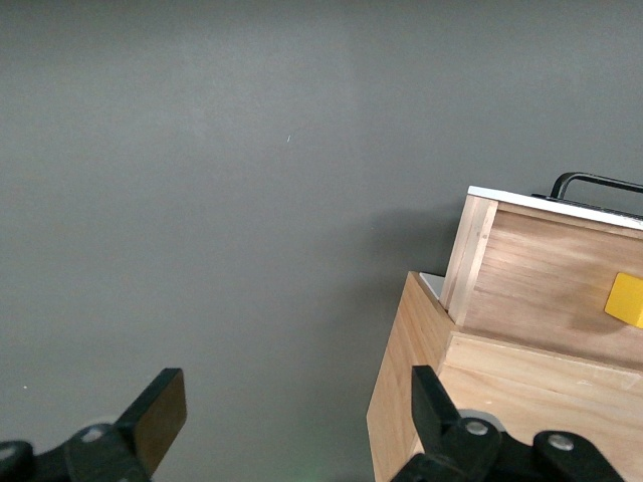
Which one is more distant from the lens: point [512, 352] or point [228, 208]?
Answer: point [228, 208]
What's the distance to point [404, 164] from the camera position? [millimeters] Digits only.
Answer: 537
Depth estimate for point [493, 411], please. [millimeters] Digits only.
Answer: 388
